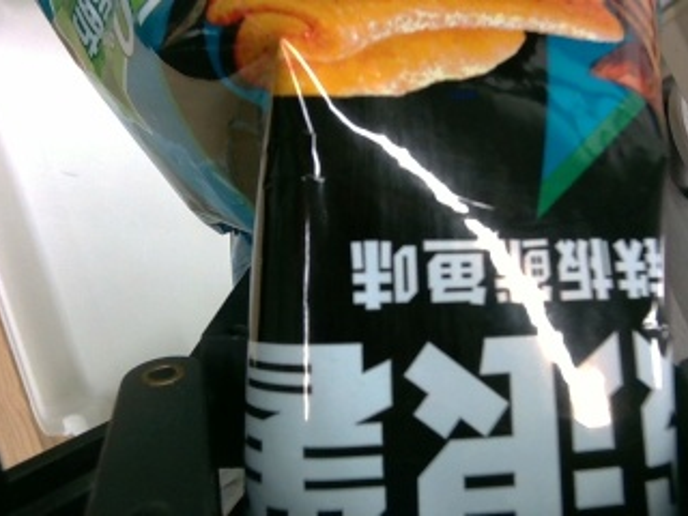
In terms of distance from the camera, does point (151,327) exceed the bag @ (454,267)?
Yes.
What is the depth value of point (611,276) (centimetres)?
Roughly 5.9 centimetres.
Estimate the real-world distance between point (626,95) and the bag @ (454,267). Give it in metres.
Close to 0.033 metres.
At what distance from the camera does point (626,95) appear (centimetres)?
About 6.0 centimetres.
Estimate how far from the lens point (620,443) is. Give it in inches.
That's 2.3 inches.
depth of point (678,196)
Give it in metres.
Somewhere near 1.575 metres.
